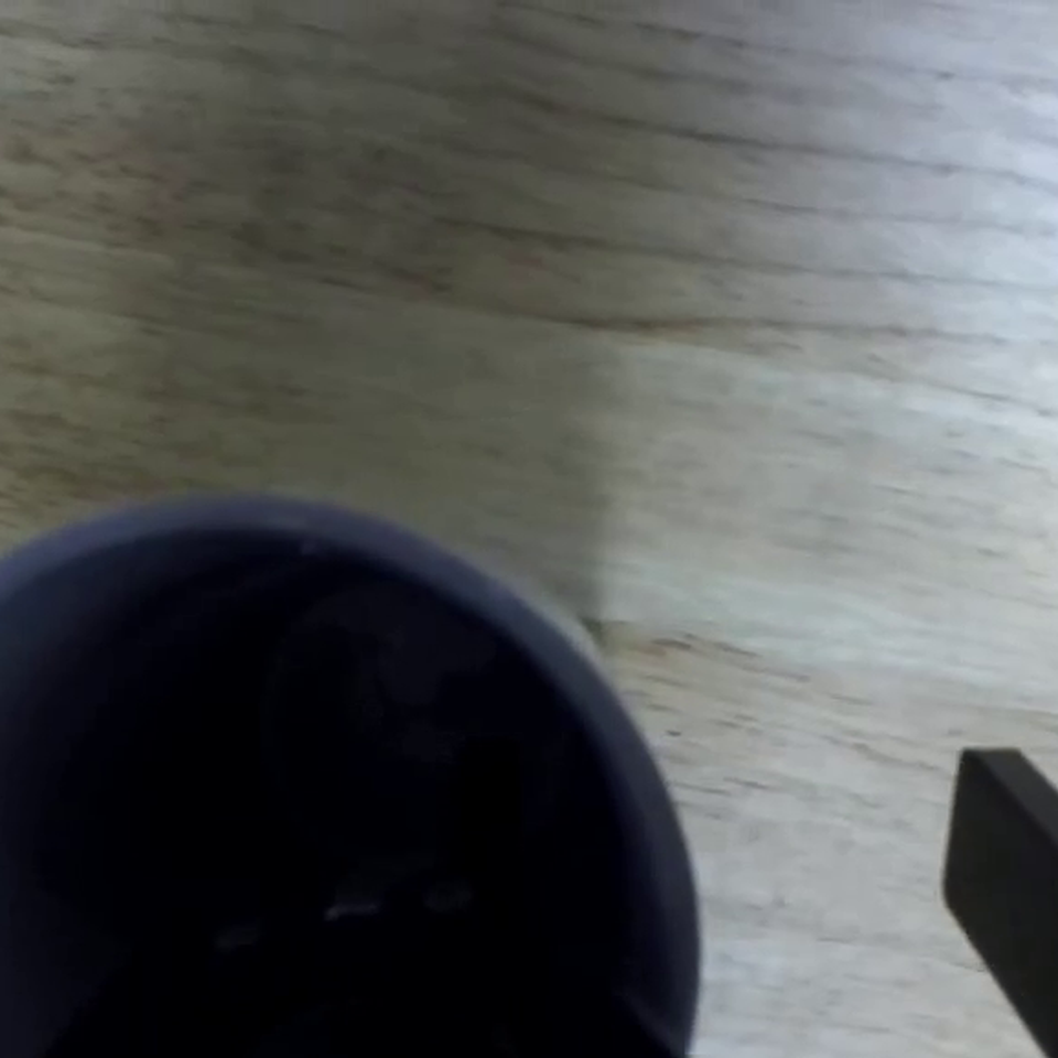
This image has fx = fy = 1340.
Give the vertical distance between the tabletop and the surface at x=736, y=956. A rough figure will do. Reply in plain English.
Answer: Its height is 0 cm.
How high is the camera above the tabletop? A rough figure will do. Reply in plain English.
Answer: It's 24 cm up.
